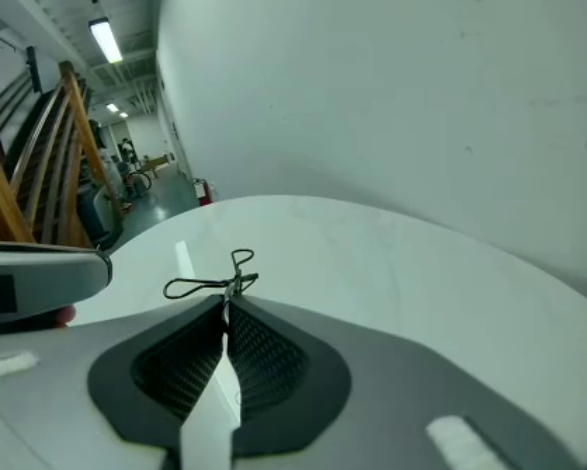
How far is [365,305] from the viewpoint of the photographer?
0.820 feet

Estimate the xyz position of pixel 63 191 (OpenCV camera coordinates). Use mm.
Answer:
(-1936, -287, 1113)

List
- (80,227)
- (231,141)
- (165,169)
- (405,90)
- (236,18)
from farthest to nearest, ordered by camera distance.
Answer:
1. (165,169)
2. (80,227)
3. (231,141)
4. (236,18)
5. (405,90)

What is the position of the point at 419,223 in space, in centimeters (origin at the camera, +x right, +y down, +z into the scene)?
(21.3, -1.3, 36.0)

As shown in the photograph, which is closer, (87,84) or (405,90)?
(405,90)

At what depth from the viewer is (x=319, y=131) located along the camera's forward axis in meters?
0.455

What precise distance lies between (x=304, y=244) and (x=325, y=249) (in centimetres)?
3.6

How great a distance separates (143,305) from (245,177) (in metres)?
0.819

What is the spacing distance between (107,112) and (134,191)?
164.3cm

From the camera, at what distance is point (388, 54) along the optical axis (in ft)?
0.828

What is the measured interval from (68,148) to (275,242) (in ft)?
8.577

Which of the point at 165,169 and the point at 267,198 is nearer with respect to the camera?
the point at 267,198

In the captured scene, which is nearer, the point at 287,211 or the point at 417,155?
the point at 417,155

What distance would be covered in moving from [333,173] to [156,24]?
8.631 ft

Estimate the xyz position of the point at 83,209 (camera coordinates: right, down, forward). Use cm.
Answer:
(-198.6, -15.6, 139.7)

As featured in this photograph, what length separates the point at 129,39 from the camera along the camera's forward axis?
1.526 meters

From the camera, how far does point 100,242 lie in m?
1.620

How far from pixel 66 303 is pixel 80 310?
27.7cm

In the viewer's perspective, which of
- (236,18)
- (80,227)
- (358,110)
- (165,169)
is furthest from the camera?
(165,169)

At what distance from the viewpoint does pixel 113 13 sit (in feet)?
2.988

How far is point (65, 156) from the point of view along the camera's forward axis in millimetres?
1246

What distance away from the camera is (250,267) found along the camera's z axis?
1.053ft

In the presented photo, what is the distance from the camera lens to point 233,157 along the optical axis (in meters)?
0.991
